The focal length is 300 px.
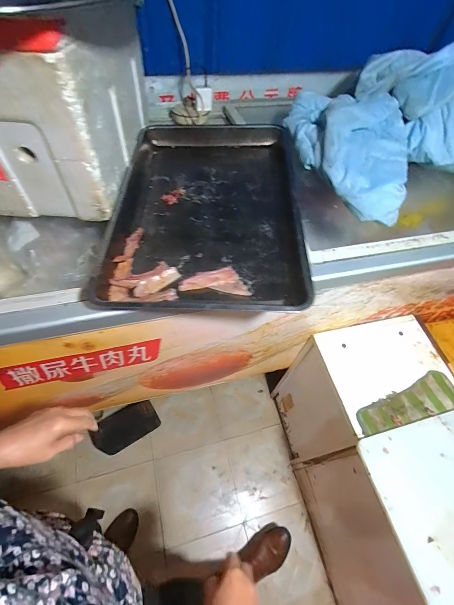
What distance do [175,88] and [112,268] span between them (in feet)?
3.330

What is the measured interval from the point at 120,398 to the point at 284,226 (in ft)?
2.432

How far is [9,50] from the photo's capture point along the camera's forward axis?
452 mm

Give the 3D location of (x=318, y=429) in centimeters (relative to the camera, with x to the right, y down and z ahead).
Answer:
(31.5, 43.5, 102.3)

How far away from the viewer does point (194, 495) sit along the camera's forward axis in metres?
1.227

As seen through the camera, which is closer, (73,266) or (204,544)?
(73,266)

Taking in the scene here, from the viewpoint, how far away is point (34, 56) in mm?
465

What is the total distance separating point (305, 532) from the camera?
3.958 ft

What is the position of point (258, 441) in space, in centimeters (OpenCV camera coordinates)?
(14.3, 62.9, 135.2)

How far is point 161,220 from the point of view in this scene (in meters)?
0.707

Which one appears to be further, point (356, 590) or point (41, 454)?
point (356, 590)

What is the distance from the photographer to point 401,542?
24.42 inches

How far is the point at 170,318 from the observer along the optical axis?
2.038 feet

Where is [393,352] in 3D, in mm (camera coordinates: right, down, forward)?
(502, 150, 897)

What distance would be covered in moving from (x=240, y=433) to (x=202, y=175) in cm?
111.8

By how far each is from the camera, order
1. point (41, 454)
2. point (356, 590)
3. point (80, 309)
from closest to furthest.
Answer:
point (41, 454)
point (80, 309)
point (356, 590)

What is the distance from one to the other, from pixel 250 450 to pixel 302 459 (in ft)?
0.790

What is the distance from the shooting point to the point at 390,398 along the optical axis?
809mm

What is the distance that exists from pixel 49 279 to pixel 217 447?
1.018 metres

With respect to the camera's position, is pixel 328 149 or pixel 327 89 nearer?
pixel 328 149

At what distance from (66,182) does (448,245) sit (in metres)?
0.868

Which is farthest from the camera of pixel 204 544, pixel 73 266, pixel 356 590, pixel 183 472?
pixel 183 472

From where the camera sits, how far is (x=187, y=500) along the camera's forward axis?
1.213 meters
